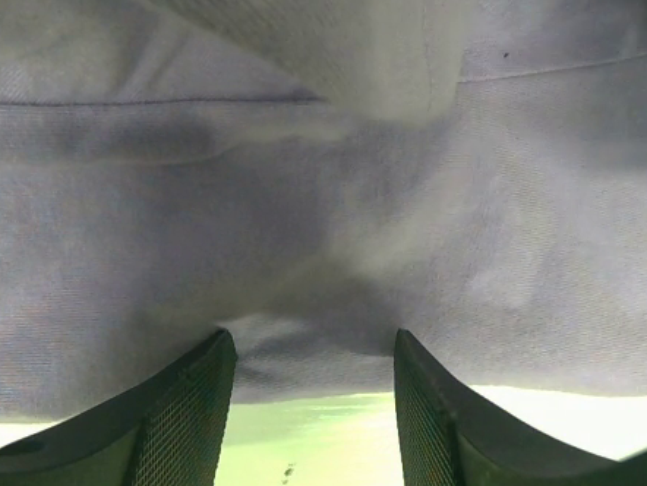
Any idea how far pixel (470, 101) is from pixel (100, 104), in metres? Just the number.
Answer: 0.081
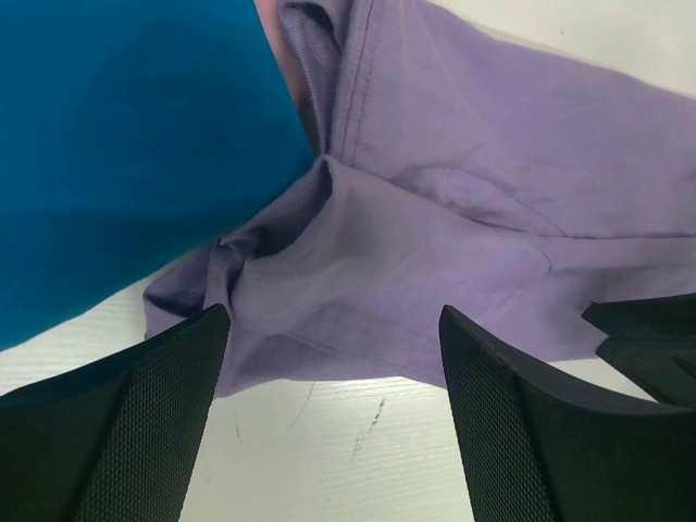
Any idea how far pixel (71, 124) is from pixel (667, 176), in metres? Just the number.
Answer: 0.382
